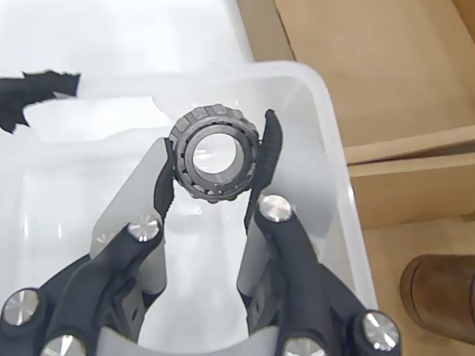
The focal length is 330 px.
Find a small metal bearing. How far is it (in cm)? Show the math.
Position in the image: (205, 121)
Edges: (208, 106), (224, 200)
Apparent size = √((224 - 208)² + (200 - 106)²) = 95 px
Real size ≈ 3.6 cm
Distance from the camera = focal length · real size / apparent size = 330 · 3.6 / 95 = 12.5 cm
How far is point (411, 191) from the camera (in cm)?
18.3
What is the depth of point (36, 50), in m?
0.261
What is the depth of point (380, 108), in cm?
24.9
